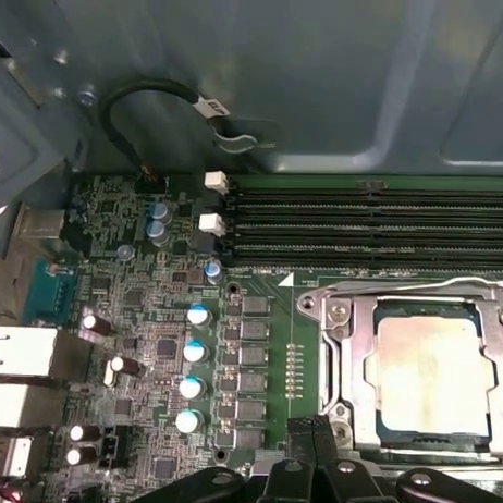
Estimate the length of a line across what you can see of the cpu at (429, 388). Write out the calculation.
Physical size ≈ 4.4 cm
Edges: (428, 433), (431, 315)
Size in the image = sqrt((431 - 428)^2 + (433 - 315)^2) = 118 px
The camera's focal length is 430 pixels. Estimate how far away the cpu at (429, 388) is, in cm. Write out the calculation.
Depth = focal length * physical size / size in the image = 430 * 4.4 / 118 = 16.0 cm
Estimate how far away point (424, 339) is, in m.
0.168
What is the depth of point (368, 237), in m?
0.189
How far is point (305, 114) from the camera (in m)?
0.172
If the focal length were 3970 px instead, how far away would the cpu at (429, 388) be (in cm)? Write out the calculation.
Depth = focal length * physical size / size in the image = 3970 * 4.4 / 118 = 148.0 cm
